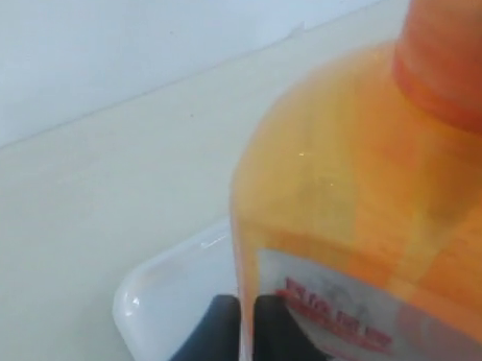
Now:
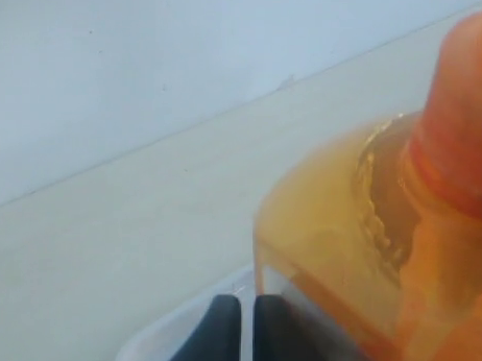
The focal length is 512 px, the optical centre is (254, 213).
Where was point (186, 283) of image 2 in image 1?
[187, 222]
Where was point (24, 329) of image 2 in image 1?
[30, 259]
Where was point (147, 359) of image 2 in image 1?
[147, 290]
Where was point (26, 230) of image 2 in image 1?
[33, 167]
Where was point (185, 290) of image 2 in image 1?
[186, 229]
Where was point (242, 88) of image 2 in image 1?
[250, 34]
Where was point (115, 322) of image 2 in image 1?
[117, 256]
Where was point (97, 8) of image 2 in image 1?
out of view
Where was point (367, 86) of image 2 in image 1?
[378, 36]
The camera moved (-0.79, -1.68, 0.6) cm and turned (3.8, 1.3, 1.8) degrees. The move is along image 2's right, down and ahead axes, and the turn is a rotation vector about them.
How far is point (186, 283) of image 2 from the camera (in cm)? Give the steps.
In image 1: (187, 222)
Lens distortion: small
Without the rotation = (187, 222) rotated by (-3.8, -1.3, -1.8) degrees = (176, 258)
Disparity in y = 258 - 283 = -25 px
Pixels from centre = 258 - 213 = 45 px
Depth = (focal length * move down - pixels from centre * move ahead) / disparity = (512 * (-1.68) - 45 * 0.6) / (-25) = (-860.16 - 27) / (-25) = -887.16 / (-25) = 35.5 cm
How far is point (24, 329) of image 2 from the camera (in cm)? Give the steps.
In image 1: (30, 259)
Lens distortion: small
Without the rotation = (30, 259) rotated by (-3.8, -1.3, -1.8) degrees = (16, 302)
Disparity in y = 302 - 329 = -27 px
Pixels from centre = 302 - 213 = 89 px
Depth = (focal length * move down - pixels from centre * move ahead) / disparity = (512 * (-1.68) - 89 * 0.6) / (-27) = (-860.16 - 53.4) / (-27) = -913.56 / (-27) = 33.8 cm
